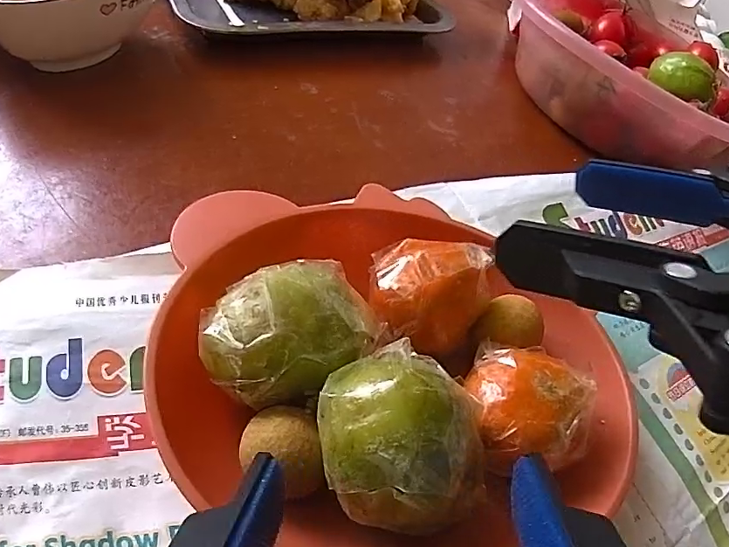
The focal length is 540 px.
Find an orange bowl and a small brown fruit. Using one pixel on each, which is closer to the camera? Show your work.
Orange bowl: pixel (228, 235), depth ≈ 16.7 cm
Small brown fruit: pixel (286, 432), depth ≈ 13.7 cm
Comparison: 13.7 < 16.7
Closer to the camera: small brown fruit
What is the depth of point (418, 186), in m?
0.250
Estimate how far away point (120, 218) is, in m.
0.195
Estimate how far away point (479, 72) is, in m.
0.350
